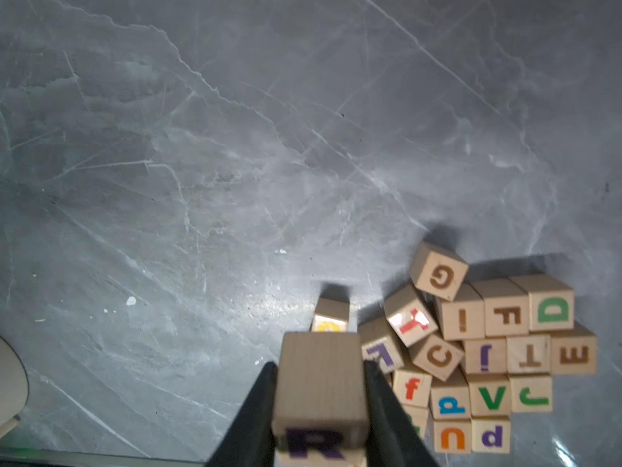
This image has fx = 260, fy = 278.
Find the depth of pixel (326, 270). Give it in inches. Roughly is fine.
9 inches.

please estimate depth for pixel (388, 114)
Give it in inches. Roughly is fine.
8 inches.

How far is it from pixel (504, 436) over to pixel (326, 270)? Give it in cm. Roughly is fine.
19 centimeters.

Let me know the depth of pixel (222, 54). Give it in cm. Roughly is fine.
22 centimeters.

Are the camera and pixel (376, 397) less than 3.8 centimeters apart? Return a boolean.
False

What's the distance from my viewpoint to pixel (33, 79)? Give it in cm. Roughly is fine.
25 centimeters.

